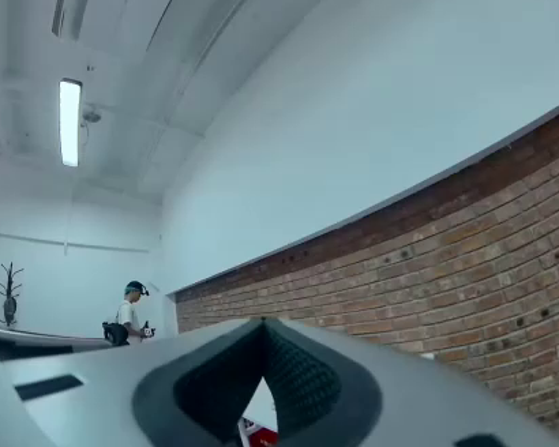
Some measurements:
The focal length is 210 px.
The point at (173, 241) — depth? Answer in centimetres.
It's roughly 266.3 cm from the lens.
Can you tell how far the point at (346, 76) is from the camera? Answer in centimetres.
99.9 cm.
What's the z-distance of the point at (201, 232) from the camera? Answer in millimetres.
2031 mm.
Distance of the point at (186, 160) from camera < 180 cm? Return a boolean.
False
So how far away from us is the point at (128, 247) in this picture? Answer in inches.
It's about 109.0 in away.
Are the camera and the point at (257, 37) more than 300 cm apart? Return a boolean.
False
